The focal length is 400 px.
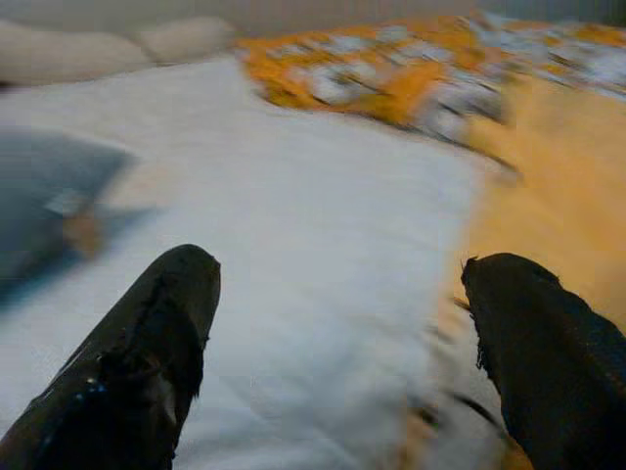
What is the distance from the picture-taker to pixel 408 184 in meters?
0.467

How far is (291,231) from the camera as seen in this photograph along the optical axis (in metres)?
0.418

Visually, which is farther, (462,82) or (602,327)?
(462,82)

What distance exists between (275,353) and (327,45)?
971mm

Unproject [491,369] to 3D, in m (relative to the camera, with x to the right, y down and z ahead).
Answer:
(0.040, 0.031, 0.089)

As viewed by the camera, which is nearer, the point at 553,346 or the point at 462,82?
the point at 553,346

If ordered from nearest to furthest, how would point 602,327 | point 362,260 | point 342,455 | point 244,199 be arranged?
1. point 602,327
2. point 342,455
3. point 362,260
4. point 244,199

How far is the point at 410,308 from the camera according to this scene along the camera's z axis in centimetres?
33.0

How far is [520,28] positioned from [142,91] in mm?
952

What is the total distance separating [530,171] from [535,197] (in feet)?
0.119

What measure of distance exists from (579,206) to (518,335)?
358 mm

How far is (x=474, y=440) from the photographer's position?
294 millimetres

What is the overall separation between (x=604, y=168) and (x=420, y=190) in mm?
175

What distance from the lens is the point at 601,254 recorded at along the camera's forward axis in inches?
12.69

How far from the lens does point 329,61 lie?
940 millimetres

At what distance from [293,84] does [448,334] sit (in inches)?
23.53

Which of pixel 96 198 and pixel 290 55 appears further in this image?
pixel 290 55

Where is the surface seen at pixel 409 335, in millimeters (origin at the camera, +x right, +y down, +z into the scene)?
(76, 84, 319)

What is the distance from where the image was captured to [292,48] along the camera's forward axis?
1.077 m

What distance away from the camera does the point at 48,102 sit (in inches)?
36.27

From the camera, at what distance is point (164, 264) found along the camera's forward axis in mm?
86

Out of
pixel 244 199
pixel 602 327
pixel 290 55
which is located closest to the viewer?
pixel 602 327

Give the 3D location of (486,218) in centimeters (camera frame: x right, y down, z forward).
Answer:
(16.8, -1.2, 39.0)
